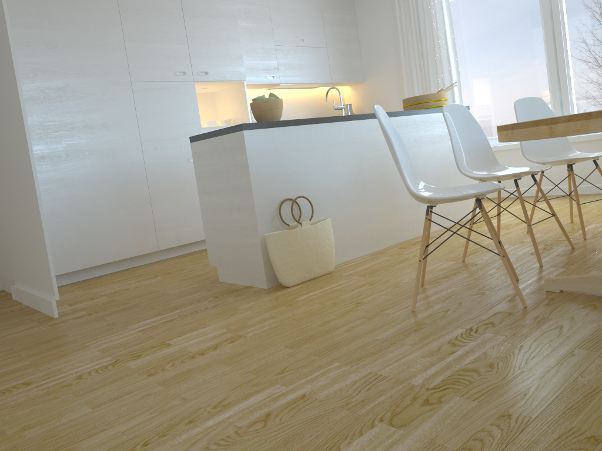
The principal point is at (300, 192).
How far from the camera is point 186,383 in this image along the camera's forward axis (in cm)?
180

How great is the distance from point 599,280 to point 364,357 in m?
1.02

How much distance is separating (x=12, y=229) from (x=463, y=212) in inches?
135

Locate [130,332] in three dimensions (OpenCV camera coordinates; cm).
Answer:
(-82, 67, 250)

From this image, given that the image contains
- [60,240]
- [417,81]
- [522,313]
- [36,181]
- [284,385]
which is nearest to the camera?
[284,385]

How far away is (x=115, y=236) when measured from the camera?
13.9ft

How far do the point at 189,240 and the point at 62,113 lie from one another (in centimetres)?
149

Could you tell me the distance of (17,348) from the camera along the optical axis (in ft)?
8.22

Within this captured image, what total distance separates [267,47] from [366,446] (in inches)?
193

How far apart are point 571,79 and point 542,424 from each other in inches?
175

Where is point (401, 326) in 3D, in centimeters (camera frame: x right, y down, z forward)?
(40, 53, 204)

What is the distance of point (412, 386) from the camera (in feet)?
5.04

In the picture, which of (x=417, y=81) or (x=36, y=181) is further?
(x=417, y=81)

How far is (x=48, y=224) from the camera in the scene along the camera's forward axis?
12.8 feet

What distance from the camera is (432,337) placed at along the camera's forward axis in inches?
74.2

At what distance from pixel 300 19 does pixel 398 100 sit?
151cm

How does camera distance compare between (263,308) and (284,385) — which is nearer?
(284,385)

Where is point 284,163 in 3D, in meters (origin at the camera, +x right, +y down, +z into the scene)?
(-0.10, -0.17, 3.10)

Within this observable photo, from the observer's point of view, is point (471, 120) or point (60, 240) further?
point (60, 240)

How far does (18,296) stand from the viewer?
363 centimetres

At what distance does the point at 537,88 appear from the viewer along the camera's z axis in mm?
5129

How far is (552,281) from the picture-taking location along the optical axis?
2.19 meters

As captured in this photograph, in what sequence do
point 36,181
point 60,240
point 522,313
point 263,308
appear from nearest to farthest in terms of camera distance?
point 522,313 < point 263,308 < point 36,181 < point 60,240
